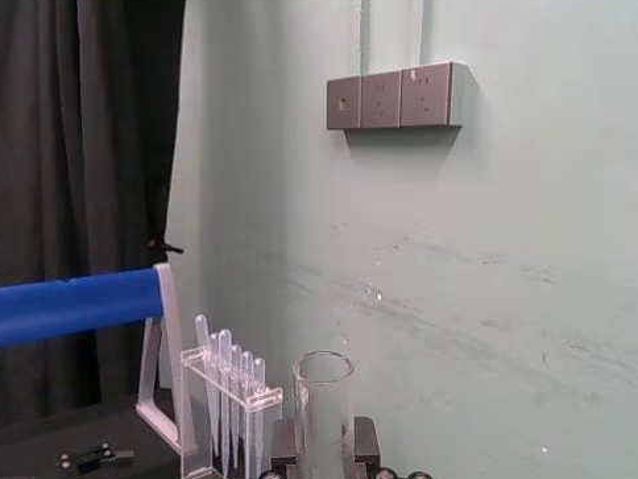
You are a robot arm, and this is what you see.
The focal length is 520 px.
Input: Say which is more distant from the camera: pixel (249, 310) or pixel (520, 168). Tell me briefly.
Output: I think pixel (249, 310).
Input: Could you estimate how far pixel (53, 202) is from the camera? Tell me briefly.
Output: 42.5 inches.
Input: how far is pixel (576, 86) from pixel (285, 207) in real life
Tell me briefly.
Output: About 24.9 inches, straight-line.
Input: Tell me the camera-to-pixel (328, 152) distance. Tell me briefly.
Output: The depth is 39.6 inches.
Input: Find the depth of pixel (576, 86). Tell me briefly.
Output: The camera is 25.4 inches from pixel (576, 86).
